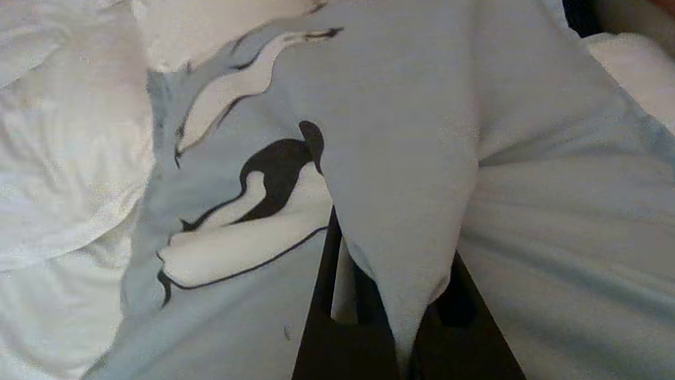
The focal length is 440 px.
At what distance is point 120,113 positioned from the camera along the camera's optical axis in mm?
769

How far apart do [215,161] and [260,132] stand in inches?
1.00

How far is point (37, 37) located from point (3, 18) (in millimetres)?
165

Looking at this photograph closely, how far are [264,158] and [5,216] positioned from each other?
0.805 meters

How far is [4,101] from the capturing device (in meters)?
0.848

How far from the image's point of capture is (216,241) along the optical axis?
158mm

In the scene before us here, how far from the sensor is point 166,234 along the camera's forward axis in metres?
0.182

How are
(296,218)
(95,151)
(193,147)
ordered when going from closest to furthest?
(296,218)
(193,147)
(95,151)

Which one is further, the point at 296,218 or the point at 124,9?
the point at 124,9

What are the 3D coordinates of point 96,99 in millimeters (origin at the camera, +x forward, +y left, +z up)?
(788, 417, 155)

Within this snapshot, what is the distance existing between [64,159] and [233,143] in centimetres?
70.8

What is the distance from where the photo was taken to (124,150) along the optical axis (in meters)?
0.747

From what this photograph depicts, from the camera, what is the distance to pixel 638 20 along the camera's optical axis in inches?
31.50

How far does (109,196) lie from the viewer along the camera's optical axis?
0.775 m

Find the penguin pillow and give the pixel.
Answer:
(405, 133)

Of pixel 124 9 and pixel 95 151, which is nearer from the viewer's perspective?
pixel 95 151

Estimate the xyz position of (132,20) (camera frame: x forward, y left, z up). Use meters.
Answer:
(0.940, 0.421, 0.346)

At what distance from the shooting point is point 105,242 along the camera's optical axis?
2.646 feet
